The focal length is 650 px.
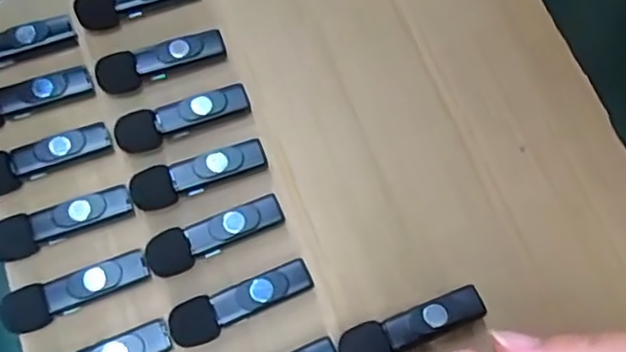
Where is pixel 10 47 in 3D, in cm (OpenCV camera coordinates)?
(-15.2, -6.4, 32.7)

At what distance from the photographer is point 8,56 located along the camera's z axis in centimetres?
32.8

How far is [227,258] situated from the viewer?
0.994 feet

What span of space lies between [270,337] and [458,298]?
0.085m

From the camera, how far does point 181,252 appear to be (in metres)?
0.294

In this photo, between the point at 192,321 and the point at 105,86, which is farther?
the point at 105,86

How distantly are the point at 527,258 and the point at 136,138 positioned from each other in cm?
19.1

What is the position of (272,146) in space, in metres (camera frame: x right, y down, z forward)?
(-0.020, -0.014, 0.322)

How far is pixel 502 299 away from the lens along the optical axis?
0.949ft

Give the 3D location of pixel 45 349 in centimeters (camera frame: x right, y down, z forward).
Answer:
(-11.8, 7.6, 28.6)

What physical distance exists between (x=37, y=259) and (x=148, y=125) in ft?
0.263

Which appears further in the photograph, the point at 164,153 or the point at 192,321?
the point at 164,153

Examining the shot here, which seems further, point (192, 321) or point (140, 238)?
point (140, 238)

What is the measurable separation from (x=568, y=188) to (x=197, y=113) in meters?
0.181

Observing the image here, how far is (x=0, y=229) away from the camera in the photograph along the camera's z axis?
0.293m

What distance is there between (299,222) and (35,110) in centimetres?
14.2

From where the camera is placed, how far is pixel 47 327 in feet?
0.944

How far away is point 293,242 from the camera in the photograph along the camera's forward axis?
30.9 cm

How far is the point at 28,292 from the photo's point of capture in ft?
0.934

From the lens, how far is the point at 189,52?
325mm

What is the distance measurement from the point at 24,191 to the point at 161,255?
7.9 centimetres
